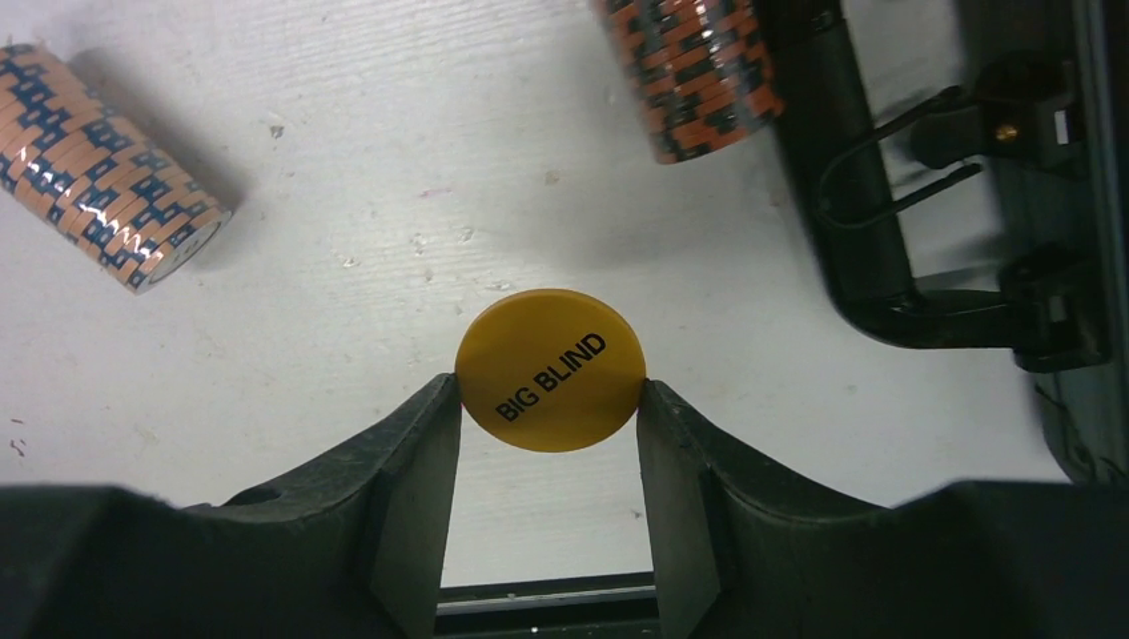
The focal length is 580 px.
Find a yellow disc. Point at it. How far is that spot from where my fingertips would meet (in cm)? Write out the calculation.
Where the fingertips would meet: pixel (548, 389), depth: about 14.9 cm
Yellow disc: pixel (550, 369), depth: about 14.4 cm
Forward = object depth - fingertip depth = 14.4 - 14.9 = -0.5 cm
Right of the fingertips: about 0.1 cm
Down from the fingertips: about -0.6 cm
Total distance = sqrt(forward^2 + right^2 + down^2) = sqrt((-0.5)^2 + 0.1^2 + (-0.6)^2) = 0.8 cm
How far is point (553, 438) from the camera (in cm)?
15.5
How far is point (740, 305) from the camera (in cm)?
21.7
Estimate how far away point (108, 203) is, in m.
0.168
